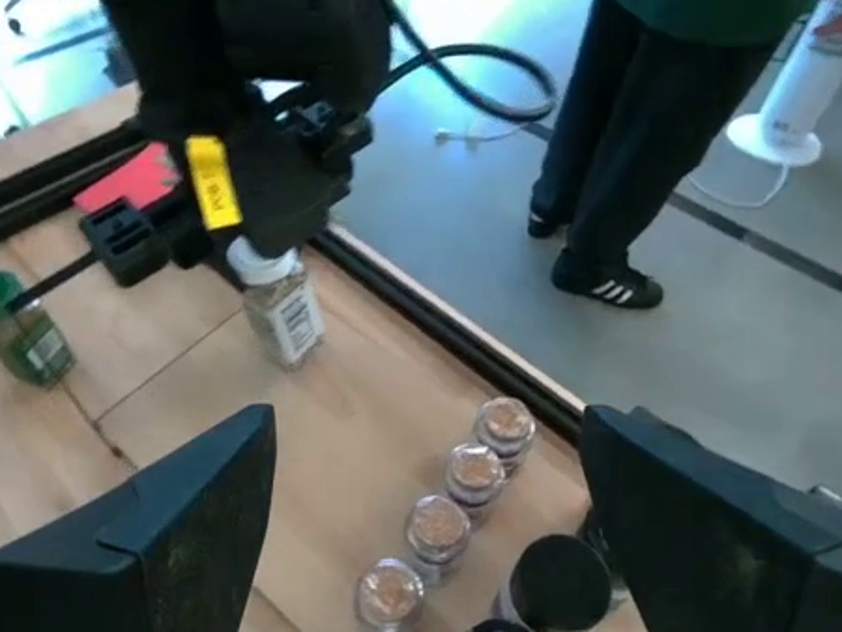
> If the white lid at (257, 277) were moved across to the opposite side of the gripper, which way would it go in the image, left or right?
right
> If this photo were mirrored horizontally, on which side of the white lid would the gripper appear, right or left?
left
